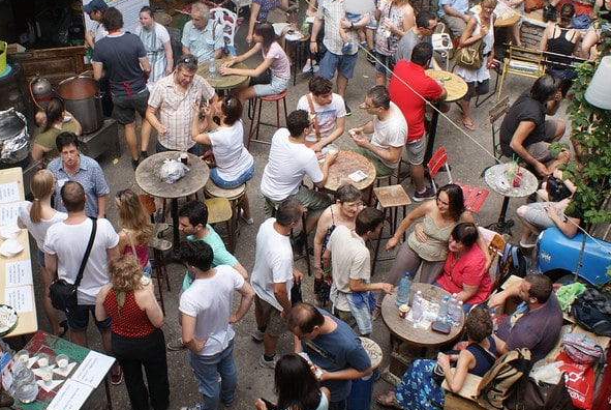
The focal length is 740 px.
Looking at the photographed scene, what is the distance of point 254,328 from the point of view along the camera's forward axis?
6961 millimetres

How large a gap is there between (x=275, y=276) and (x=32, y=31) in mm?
6679

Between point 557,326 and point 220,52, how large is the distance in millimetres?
5514

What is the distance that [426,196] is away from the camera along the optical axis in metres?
8.61

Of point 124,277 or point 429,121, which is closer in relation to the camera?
point 124,277

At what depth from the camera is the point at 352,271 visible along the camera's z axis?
5.93 m

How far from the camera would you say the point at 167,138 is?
763cm

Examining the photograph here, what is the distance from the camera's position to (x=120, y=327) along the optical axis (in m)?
5.32

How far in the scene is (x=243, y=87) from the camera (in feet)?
29.5

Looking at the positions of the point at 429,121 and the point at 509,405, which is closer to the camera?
the point at 509,405

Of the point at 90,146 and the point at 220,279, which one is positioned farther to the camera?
the point at 90,146

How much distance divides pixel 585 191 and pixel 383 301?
1.98m

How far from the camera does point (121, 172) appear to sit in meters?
8.90

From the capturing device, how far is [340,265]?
19.6 ft

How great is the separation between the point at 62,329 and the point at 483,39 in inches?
248

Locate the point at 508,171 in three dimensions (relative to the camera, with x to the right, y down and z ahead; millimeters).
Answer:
(2019, -345, 7636)

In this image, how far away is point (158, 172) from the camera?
23.0 feet

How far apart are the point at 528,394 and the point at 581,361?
634mm

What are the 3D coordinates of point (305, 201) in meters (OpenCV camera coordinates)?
(-0.01, -0.04, 7.24)

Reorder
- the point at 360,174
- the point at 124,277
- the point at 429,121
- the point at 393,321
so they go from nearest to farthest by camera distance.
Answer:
the point at 124,277, the point at 393,321, the point at 360,174, the point at 429,121

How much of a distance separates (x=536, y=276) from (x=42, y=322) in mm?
4345

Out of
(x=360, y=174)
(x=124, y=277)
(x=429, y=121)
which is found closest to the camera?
(x=124, y=277)

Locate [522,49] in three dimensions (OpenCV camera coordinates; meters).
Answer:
(2.99, -2.16, 10.46)
